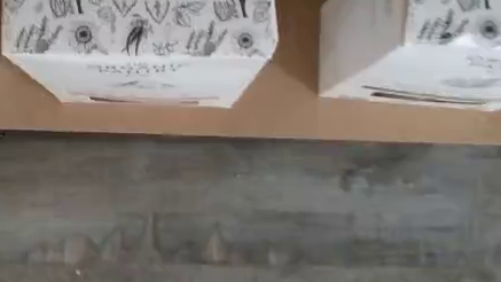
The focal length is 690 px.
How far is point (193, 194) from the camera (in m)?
0.543
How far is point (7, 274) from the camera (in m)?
0.529
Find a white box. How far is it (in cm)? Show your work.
Position in the image: (132, 8)
Opposite edges: (5, 3), (274, 13)
Size in the image = √((274 - 5)² + (13 - 3)²) = 269 px
True size ≈ 11.8 cm
Depth = focal length × true size / size in the image = 690 × 11.8 / 269 = 30.3 cm
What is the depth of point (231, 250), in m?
0.536
